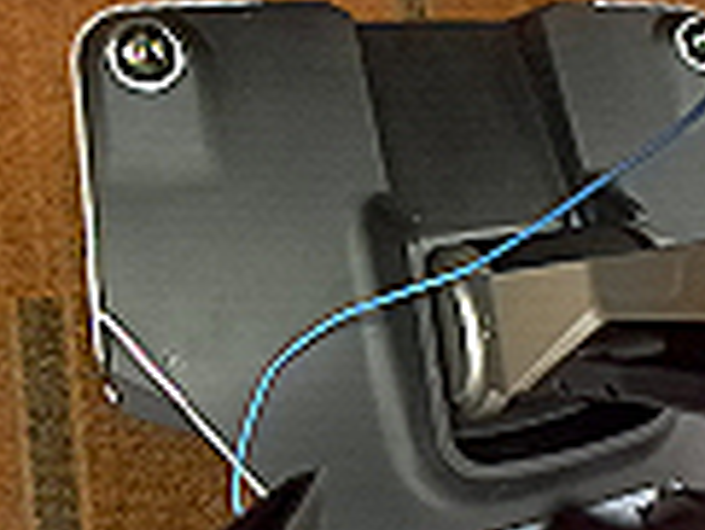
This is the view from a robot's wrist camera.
Query: What's the depth of point (364,241) in this frame? Tell me briefly.
Result: Somewhere near 16.4 in.
Query: Give me the depth of point (608,265). Answer in a sentence.
Result: That's 11.4 in.
Query: Check if point (404,84) is closer to camera than point (142,282). Write 1 for yes and 0 for no.
Result: 0
Query: Range to point (416,72)? Tell me briefly.
Result: Looks like 19.8 in.
Query: what is distance of point (358,445) to the camera
Answer in a sentence.
Result: That's 15.0 in.
Query: Need depth of point (294,78) from the camera. Tell me briefly.
Result: 17.6 in, roughly.
Query: How much is the distance from point (294,78) to point (358,445)? Tell me briefly.
Result: Looks like 11.7 in.
